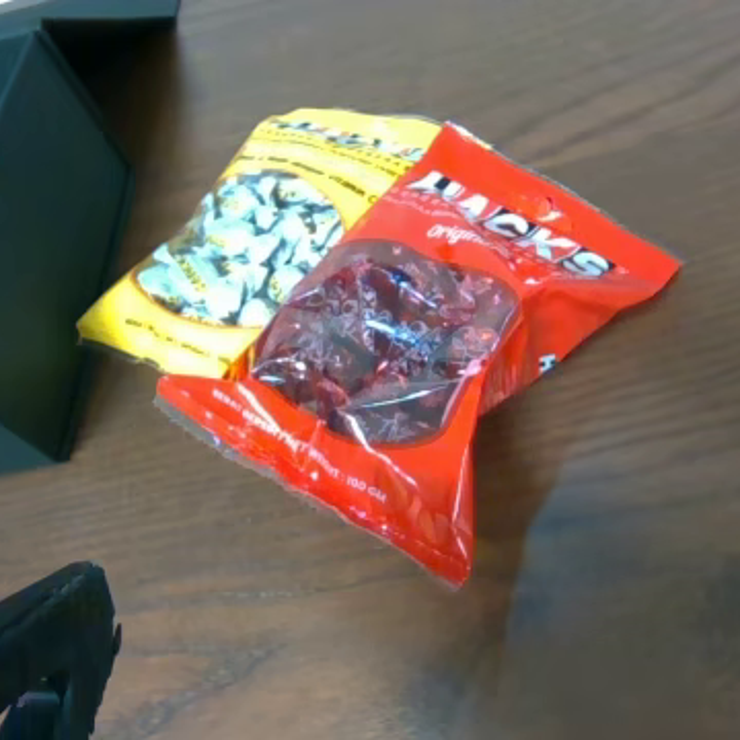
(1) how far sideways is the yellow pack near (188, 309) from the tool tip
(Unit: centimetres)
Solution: 9.2 centimetres left, approximately.
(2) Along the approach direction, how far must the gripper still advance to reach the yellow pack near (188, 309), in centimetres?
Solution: About 16.9 centimetres.
